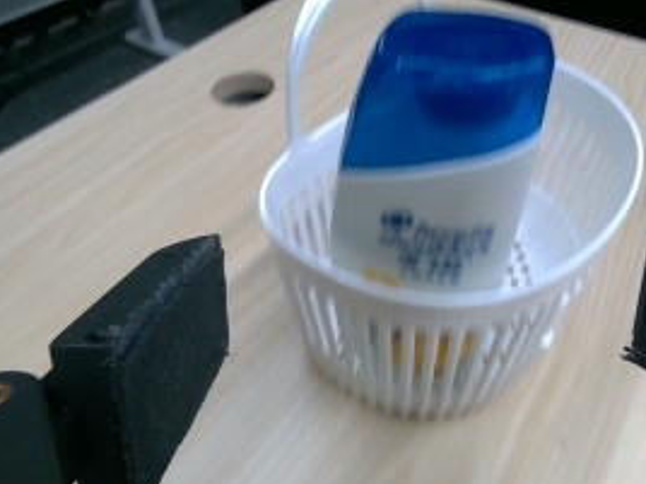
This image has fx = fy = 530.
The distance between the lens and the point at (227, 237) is 31.5 centimetres.
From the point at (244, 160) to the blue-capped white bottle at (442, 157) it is 23.6 centimetres.
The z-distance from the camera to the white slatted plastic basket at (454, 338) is 17.1 centimetres.
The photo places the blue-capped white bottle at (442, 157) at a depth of 14.2 centimetres.
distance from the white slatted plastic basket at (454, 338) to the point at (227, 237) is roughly 17.8 centimetres
